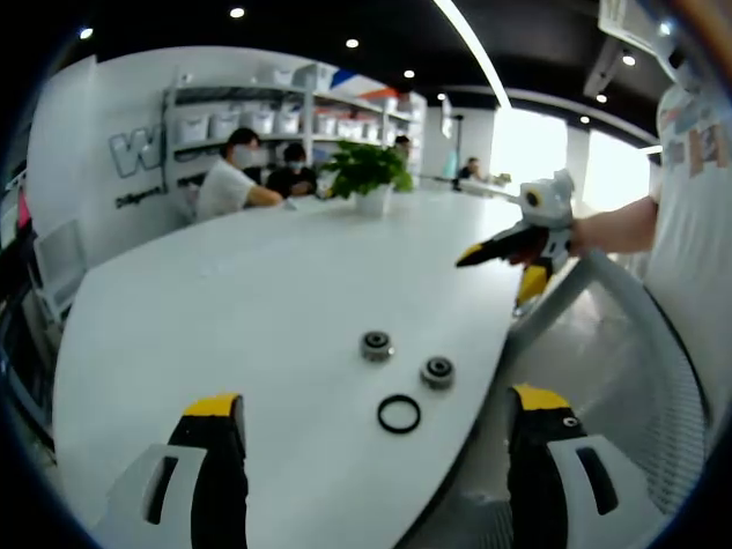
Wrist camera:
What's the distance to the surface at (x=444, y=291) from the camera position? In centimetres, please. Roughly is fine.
45 cm
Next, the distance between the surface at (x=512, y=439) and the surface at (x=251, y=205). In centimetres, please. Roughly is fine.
131 cm
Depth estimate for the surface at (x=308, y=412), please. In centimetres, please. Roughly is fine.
23 cm
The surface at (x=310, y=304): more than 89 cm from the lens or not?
no
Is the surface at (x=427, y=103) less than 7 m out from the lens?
yes
